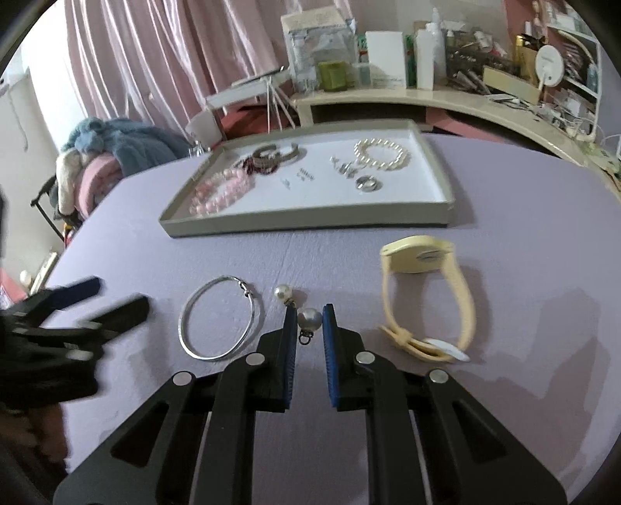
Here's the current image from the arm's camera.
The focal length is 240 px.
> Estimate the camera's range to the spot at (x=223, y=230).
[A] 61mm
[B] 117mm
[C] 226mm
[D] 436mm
C
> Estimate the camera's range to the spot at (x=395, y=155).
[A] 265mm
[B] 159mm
A
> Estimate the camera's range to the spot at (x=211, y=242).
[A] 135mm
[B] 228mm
B
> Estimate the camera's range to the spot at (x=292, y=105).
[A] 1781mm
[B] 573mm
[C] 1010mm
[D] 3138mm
B
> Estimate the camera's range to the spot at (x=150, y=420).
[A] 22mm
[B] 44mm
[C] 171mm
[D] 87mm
B
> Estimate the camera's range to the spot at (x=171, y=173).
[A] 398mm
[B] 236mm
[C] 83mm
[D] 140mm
A
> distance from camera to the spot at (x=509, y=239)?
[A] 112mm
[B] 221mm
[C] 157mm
C
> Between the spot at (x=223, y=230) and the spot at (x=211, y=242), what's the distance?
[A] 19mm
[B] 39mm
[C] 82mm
A
